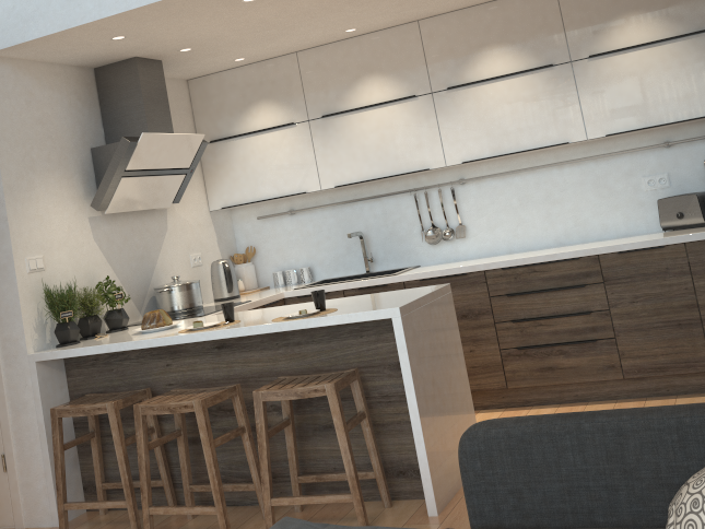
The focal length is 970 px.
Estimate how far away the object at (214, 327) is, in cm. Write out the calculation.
Edge pixels: (181, 328), (241, 326)
Physical size ≈ 29.1 cm
Size in the image = √((241 − 181)² + (328 − 326)²) = 60 px
Distance = focal length × physical size ÷ size in the image = 970 × 29.1 ÷ 60 = 470.4 cm
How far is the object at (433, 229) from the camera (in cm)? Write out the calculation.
Edge pixels: (438, 187), (450, 240)
Physical size ≈ 35.4 cm
Size in the image = √((450 − 438)² + (240 − 187)²) = 54 px
Distance = focal length × physical size ÷ size in the image = 970 × 35.4 ÷ 54 = 635.9 cm
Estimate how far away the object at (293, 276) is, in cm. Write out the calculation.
Edge pixels: (273, 281), (312, 275)
Physical size ≈ 27.9 cm
Size in the image = √((312 − 273)² + (281 − 275)²) = 39 px
Distance = focal length × physical size ÷ size in the image = 970 × 27.9 ÷ 39 = 693.9 cm
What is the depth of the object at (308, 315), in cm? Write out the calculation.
Edge pixels: (272, 319), (337, 309)
Physical size ≈ 29.7 cm
Size in the image = √((337 − 272)² + (319 − 309)²) = 66 px
Distance = focal length × physical size ÷ size in the image = 970 × 29.7 ÷ 66 = 436.5 cm
